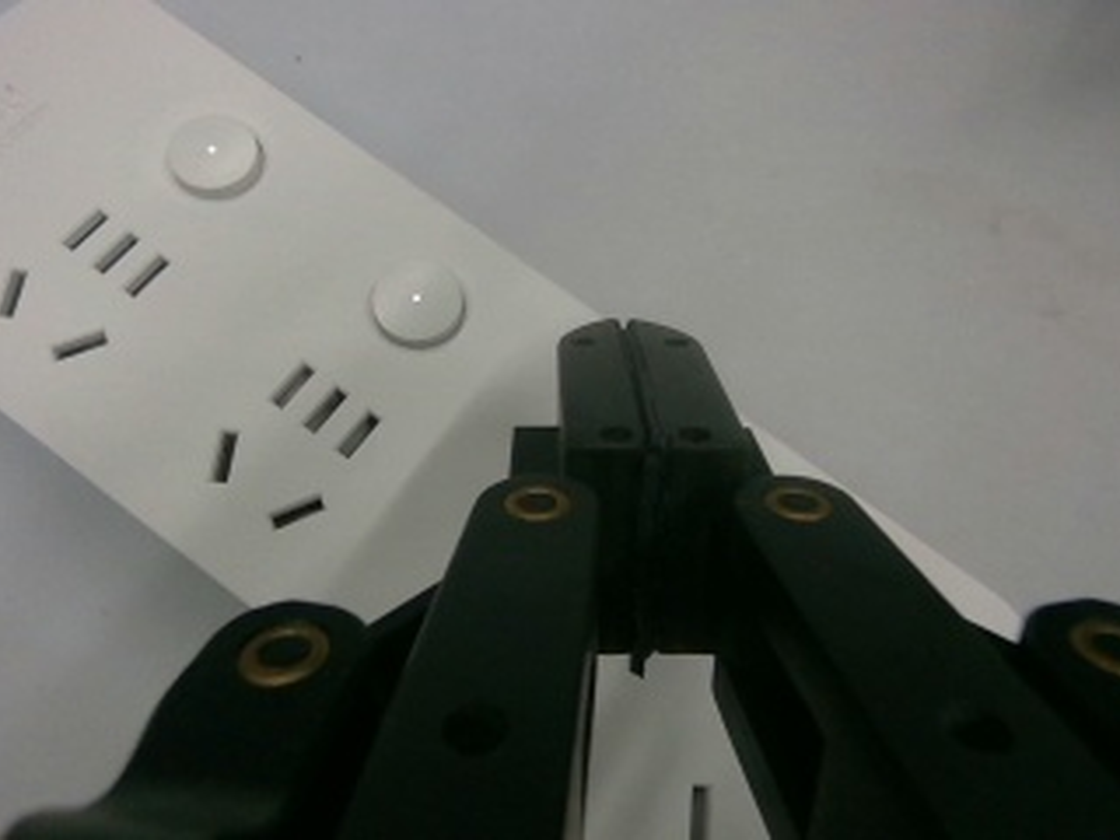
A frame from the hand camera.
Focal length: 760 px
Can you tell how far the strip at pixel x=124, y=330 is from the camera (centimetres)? 11.6 centimetres.
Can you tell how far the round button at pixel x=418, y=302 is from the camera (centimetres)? 12.1 centimetres.
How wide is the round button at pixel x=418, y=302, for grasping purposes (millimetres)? 14 millimetres.
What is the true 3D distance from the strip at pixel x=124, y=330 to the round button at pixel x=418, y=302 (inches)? 1.8 inches.
